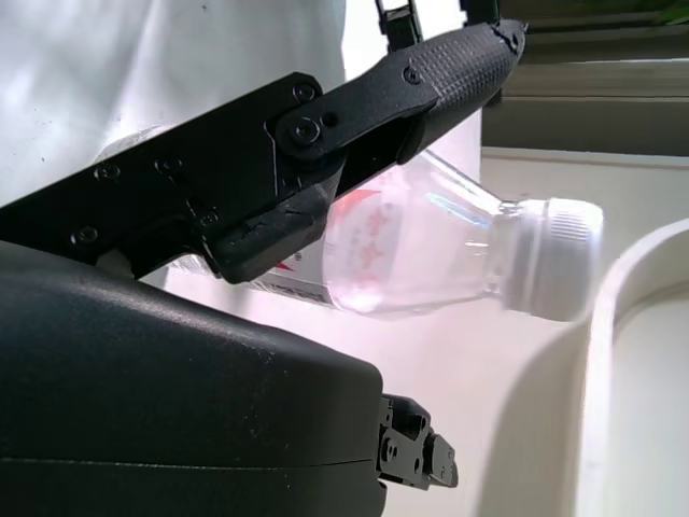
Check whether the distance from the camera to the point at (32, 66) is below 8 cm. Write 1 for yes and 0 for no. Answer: 0
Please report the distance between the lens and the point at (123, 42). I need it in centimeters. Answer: Roughly 16.4 cm
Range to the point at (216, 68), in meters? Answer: Roughly 0.212 m
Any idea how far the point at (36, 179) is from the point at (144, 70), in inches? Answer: Roughly 2.5 in
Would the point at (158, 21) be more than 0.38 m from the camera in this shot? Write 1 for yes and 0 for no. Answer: 0
